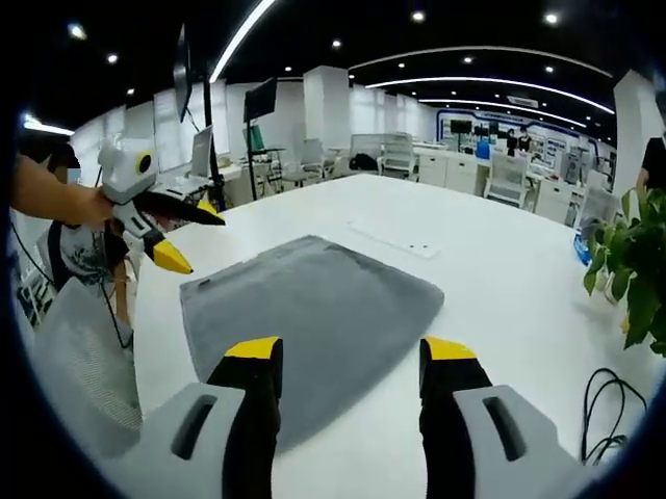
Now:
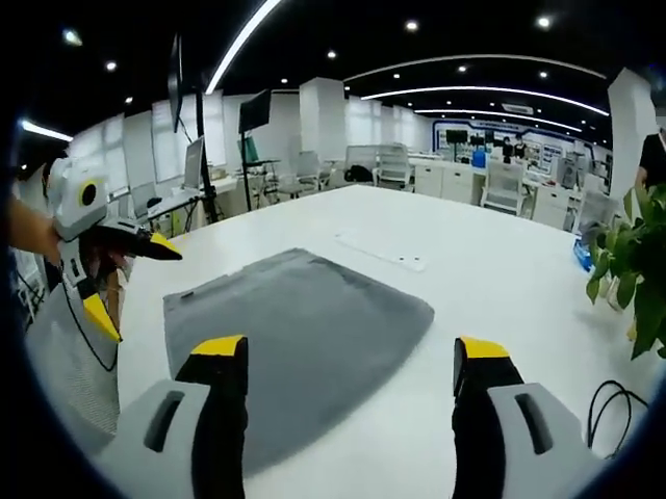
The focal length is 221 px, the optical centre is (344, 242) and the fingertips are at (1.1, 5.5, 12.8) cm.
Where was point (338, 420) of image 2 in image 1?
[352, 402]
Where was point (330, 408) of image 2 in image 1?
[345, 389]
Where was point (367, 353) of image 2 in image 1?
[382, 336]
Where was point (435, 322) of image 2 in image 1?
[445, 306]
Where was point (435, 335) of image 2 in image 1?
[444, 319]
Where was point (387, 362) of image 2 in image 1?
[400, 344]
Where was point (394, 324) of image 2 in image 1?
[407, 308]
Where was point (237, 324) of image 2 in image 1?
[257, 310]
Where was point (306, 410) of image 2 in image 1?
[325, 391]
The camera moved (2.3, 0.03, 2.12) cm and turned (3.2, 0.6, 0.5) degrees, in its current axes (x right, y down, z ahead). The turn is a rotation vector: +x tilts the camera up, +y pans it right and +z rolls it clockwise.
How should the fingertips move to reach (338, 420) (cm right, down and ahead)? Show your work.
Same point in image 1: (352, 402)
Lens distortion: too large to triangulate
Depth ≈ 16.8 cm
Right of the camera ≈ -0.5 cm
Down from the camera ≈ 17.8 cm
Offset = (right, down, depth) − fingertips = (-0.5, 17.8, 16.8) − (1.1, 5.5, 12.8) = (-1.6, 12.3, 4.0) cm
Between the fingers? no
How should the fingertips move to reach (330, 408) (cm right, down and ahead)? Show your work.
Same point in image 1: (345, 389)
Lens distortion: too large to triangulate
Depth ≈ 18.1 cm
Right of the camera ≈ -1.4 cm
Down from the camera ≈ 17.1 cm
Offset = (right, down, depth) − fingertips = (-1.4, 17.1, 18.1) − (1.1, 5.5, 12.8) = (-2.5, 11.6, 5.3) cm
Between the fingers? no
